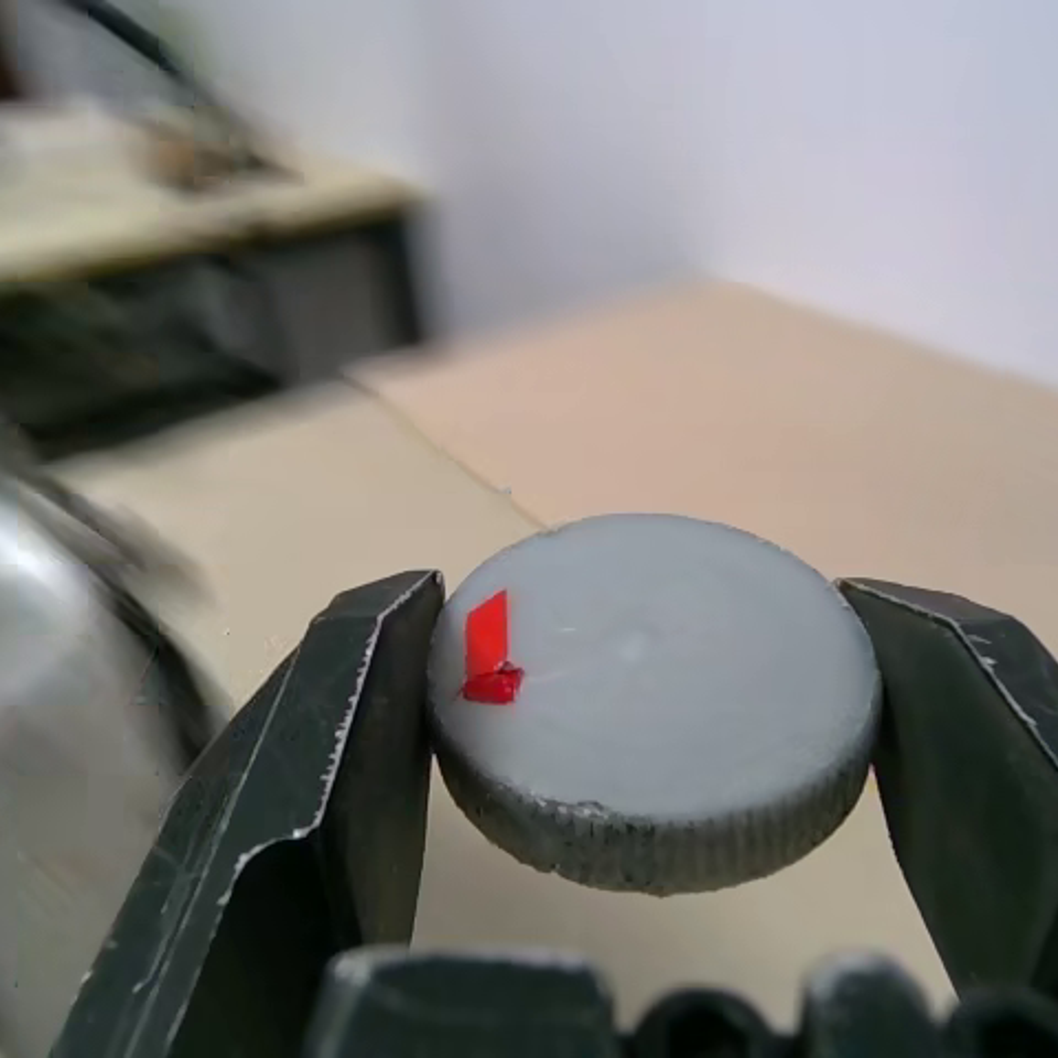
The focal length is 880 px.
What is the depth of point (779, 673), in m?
0.086
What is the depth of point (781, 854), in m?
0.075
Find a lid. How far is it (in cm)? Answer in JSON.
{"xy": [655, 697], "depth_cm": 8.3}
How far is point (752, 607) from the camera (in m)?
0.094
